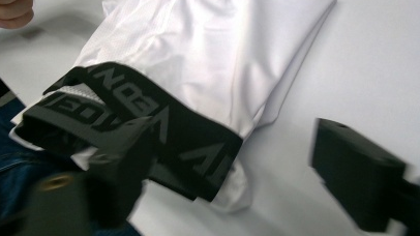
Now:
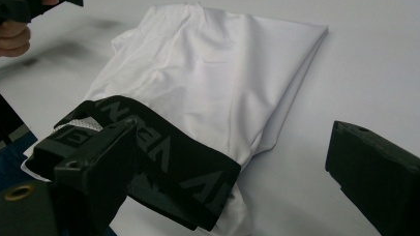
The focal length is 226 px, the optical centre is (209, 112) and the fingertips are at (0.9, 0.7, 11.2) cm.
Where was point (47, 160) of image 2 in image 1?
[37, 127]
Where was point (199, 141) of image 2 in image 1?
[199, 112]
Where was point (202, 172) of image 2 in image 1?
[203, 144]
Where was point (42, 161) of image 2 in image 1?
[33, 128]
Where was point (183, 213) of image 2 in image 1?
[183, 184]
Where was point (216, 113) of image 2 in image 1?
[217, 83]
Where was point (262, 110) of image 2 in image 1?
[265, 82]
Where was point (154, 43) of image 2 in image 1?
[150, 6]
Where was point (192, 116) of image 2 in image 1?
[192, 86]
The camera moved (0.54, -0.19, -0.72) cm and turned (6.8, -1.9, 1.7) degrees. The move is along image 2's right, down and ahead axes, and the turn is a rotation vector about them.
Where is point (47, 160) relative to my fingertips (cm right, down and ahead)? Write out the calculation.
Same point in image 1: (37, 127)
Lens distortion: small
With the camera's turn undone = (37, 127) rotated by (-6.8, 1.9, -1.7) degrees = (47, 159)
Shift in y = 159 - 160 = -1 px, too small to triangulate
Depth by eye ≈ 14.8 cm
Right of the camera ≈ -10.8 cm
Down from the camera ≈ 3.2 cm
From the fingertips = (right, down, depth) - fingertips = (-10.8, 3.2, 14.8) - (0.9, 0.7, 11.2) = (-11.7, 2.5, 3.6) cm
Between the fingers? no
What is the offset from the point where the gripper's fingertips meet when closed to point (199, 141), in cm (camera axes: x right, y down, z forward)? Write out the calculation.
Same point in image 1: (199, 112)
Lens distortion: small
With the camera's turn undone = (199, 112) rotated by (-6.8, 1.9, -1.7) degrees = (207, 139)
Shift in x = 207 - 199 = 8 px, too small to triangulate
Depth by eye ≈ 14.5 cm
Right of the camera = (x - centre x) * depth / focal length = (199 - 209) * 14.5 / 226 = -0.6 cm
Down from the camera = (y - centre y) * depth / focal length = (141 - 112) * 14.5 / 226 = 1.9 cm
From the fingertips = (right, down, depth) - fingertips = (-0.6, 1.9, 14.5) - (0.9, 0.7, 11.2) = (-1.5, 1.2, 3.3) cm
Between the fingers? no
